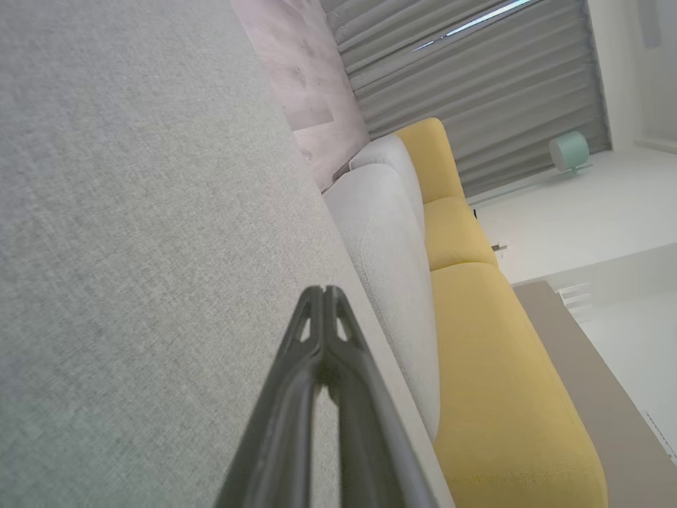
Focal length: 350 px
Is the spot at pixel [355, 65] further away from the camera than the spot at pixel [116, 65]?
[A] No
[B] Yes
B

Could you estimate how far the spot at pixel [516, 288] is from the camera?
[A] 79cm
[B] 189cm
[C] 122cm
B

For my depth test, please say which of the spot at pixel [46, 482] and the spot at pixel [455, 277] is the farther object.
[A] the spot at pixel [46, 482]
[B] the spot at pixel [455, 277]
B

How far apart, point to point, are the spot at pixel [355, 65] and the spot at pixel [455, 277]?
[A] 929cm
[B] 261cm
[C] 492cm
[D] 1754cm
B

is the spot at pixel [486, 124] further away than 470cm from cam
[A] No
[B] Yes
A

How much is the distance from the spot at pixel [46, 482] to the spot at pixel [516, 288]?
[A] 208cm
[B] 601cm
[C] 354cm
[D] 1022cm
A

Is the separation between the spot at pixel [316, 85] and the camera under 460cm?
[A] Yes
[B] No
A

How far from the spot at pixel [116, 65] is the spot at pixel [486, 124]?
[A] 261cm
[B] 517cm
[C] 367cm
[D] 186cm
C

